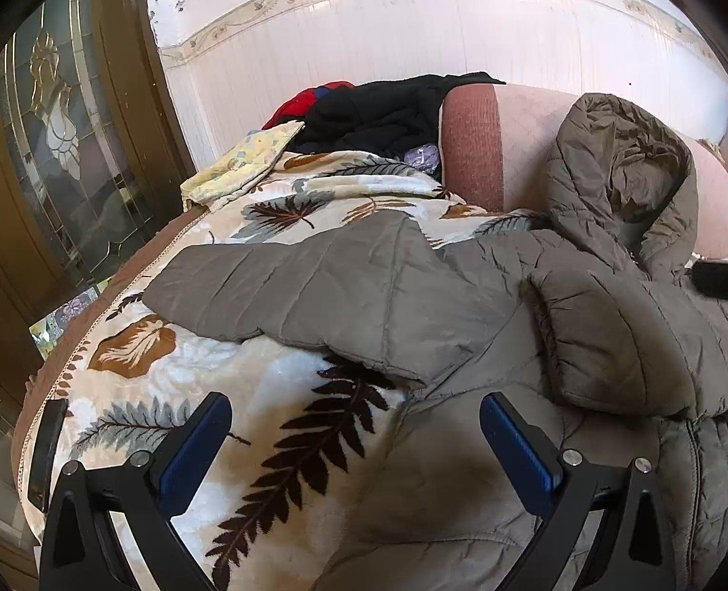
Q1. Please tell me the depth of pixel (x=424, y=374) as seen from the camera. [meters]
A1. 0.168 meters.

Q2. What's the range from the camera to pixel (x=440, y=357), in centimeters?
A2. 17.5 centimeters or so.

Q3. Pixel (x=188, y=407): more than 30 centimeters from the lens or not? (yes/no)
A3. No.

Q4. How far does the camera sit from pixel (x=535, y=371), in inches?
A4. It's 6.8 inches away.

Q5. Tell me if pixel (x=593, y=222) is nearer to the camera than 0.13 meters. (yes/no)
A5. No.

